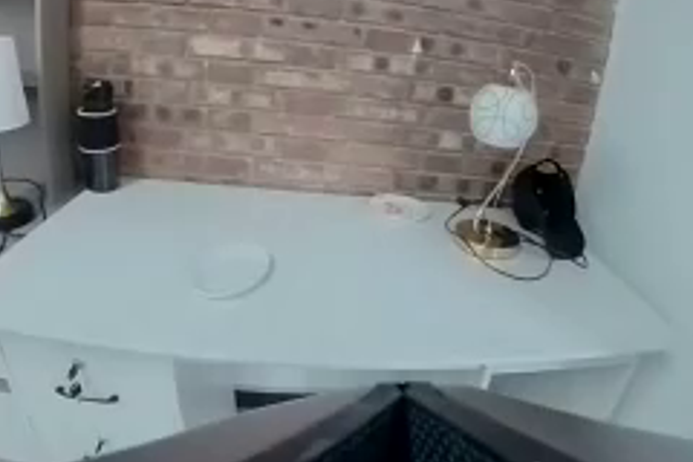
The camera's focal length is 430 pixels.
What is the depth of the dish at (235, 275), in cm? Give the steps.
Actual size ≈ 12.7 cm
Edges: (194, 271), (269, 271)
Size in pixels = 269 - 194 = 75 px
Depth = focal length * actual size / size in pixels = 430 * 12.7 / 75 = 72.8 cm
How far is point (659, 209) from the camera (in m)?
0.893
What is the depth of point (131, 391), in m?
0.555
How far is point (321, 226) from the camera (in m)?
0.928
